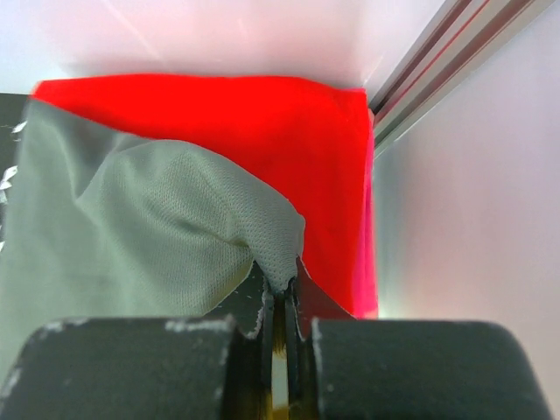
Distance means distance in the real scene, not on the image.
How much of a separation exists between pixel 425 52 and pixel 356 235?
12.8 centimetres

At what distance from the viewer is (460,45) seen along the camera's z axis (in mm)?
193

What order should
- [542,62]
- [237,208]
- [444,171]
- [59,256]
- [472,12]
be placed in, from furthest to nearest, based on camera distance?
[444,171] → [59,256] → [472,12] → [542,62] → [237,208]

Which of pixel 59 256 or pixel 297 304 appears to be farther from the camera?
pixel 59 256

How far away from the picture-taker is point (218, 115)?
24.2 centimetres

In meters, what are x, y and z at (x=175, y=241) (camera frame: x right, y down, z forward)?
(-0.050, 0.013, 0.159)

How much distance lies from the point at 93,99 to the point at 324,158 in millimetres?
167

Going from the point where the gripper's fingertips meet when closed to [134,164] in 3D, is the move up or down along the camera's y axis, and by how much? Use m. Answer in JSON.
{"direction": "up", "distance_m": 0.044}

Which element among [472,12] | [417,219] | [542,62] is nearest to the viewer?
[542,62]

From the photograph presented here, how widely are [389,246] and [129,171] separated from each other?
9.22 inches

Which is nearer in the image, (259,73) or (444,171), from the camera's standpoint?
(444,171)

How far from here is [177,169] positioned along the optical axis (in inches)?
6.12

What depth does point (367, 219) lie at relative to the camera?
0.877ft

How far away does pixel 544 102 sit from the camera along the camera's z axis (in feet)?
0.502

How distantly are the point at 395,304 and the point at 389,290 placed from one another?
16mm

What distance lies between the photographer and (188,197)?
0.501ft

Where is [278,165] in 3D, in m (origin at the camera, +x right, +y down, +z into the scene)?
(-0.003, -0.033, 0.240)

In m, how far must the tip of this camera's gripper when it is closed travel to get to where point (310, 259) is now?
0.086

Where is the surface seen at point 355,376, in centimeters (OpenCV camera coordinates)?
(0.6, 1.5, 3.0)

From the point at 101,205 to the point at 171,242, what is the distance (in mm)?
48

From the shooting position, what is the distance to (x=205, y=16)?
0.207 metres

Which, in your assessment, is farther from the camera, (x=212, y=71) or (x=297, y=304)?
(x=212, y=71)

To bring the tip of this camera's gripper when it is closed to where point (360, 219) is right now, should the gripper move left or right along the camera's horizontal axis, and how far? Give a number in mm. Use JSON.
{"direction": "right", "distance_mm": 57}

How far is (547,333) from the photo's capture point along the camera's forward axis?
0.494 ft

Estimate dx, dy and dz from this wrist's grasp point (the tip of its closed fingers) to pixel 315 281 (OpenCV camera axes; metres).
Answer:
(0.023, 0.026, 0.083)

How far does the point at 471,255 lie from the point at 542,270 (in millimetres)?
49

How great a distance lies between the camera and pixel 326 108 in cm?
24.4
